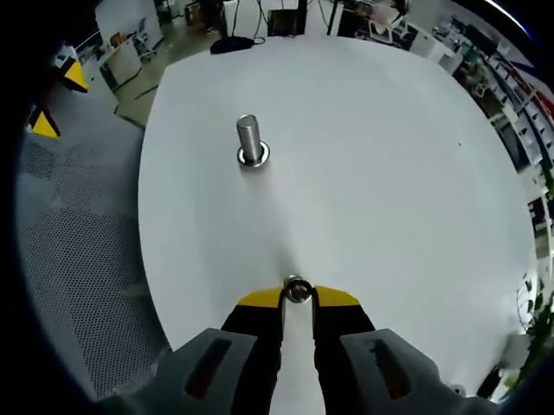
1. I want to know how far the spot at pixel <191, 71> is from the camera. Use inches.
Close to 11.1 in.
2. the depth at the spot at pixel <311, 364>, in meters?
That's 0.139 m.
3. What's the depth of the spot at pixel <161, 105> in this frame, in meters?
The spot at pixel <161, 105> sits about 0.243 m away.
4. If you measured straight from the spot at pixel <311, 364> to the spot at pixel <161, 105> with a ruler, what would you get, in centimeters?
About 46.1 cm, straight-line.
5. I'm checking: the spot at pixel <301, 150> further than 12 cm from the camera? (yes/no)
yes
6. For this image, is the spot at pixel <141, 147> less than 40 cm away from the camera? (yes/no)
yes
